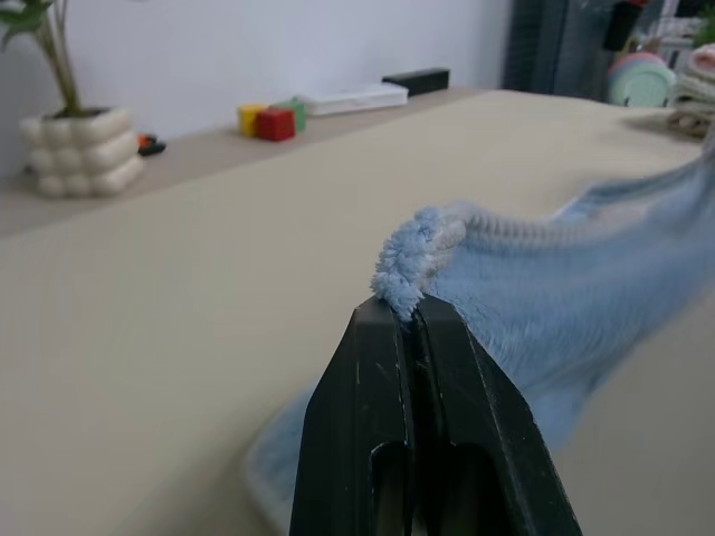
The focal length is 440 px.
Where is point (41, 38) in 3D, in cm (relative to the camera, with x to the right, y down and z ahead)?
(-30.5, -22.5, 42.5)

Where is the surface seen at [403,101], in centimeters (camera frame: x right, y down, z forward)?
(9.0, -31.1, 81.0)

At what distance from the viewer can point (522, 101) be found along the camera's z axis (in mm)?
837

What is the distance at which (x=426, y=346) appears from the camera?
0.072 m

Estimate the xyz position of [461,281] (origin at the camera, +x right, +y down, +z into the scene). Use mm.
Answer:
(27, 3, 112)

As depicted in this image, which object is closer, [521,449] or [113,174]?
[521,449]

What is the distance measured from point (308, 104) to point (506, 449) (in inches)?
29.76

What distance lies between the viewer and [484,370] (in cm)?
6.8

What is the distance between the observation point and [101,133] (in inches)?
17.57

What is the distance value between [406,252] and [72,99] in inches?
20.09

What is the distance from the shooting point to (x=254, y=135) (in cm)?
64.9

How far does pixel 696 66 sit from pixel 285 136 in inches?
22.80

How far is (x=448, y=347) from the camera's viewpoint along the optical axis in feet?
0.233

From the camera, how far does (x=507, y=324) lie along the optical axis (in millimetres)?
115

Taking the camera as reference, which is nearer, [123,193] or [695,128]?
[123,193]

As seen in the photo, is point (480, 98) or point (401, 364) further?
point (480, 98)

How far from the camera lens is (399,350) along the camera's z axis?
0.072 m

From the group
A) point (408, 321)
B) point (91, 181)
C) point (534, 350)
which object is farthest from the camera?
point (91, 181)

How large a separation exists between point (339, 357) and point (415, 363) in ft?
0.043

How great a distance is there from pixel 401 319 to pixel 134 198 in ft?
1.496

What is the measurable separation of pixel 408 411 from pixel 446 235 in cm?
4.8

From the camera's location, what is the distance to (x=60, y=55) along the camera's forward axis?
0.439 metres

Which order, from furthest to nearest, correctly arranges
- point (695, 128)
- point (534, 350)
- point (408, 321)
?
point (695, 128)
point (534, 350)
point (408, 321)
